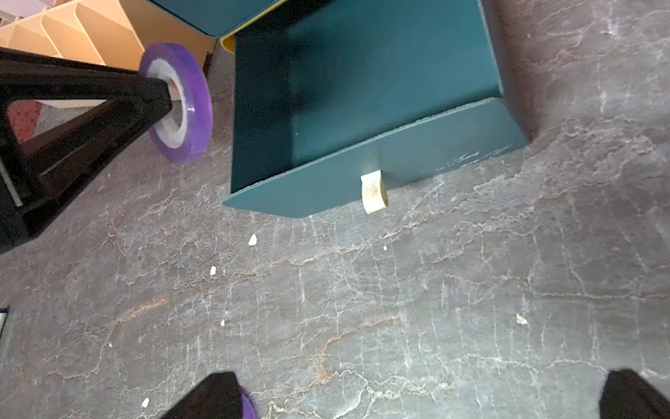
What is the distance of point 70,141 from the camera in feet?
0.67

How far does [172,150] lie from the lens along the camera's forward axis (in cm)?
21.2

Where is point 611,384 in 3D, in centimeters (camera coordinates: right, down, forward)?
(6.3, 3.7, 8.4)

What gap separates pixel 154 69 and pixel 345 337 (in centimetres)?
18.1

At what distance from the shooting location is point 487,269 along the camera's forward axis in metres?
0.22

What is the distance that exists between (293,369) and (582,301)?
0.19 meters

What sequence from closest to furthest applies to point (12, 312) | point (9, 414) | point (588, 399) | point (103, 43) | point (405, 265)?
point (588, 399), point (405, 265), point (103, 43), point (9, 414), point (12, 312)

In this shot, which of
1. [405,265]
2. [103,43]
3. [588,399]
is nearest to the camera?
[588,399]

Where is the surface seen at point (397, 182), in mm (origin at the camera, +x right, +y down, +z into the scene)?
(42, -17, 259)

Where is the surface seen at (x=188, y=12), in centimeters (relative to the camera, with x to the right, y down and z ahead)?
(-9.2, -11.9, 27.2)

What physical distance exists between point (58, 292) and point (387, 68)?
455mm

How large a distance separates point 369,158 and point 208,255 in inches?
8.30

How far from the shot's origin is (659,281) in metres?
0.17

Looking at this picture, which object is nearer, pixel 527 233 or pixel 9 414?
pixel 527 233

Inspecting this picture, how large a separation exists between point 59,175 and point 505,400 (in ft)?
0.75

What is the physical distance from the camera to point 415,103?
0.27 meters

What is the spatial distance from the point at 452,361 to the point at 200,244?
0.25m

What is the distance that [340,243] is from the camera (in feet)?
0.95

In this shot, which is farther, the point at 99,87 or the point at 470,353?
the point at 470,353

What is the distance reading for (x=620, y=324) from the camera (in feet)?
0.57

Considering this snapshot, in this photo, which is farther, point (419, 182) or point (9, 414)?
point (9, 414)

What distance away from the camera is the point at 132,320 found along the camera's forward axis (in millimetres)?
428

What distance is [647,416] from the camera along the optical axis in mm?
71
